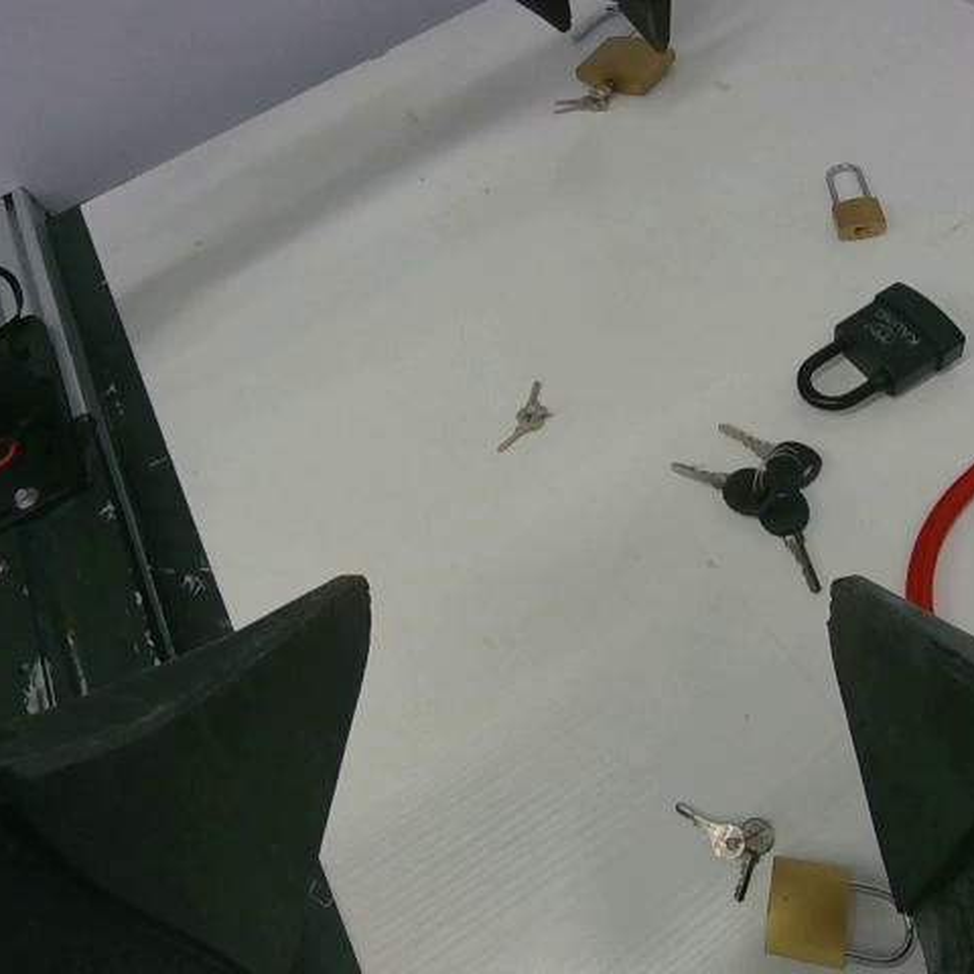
Operator: Which way is the brass padlock at (810, 891), left or right of the gripper jaws?
Robot: Right.
Operator: how far left-right is the key at (755, 830) relative to the hand
Robot: 6.7 cm right.
Operator: How much further along its pointing direction must the tool tip go to reach the level of the key at (755, 830)?
Robot: 2.8 cm.
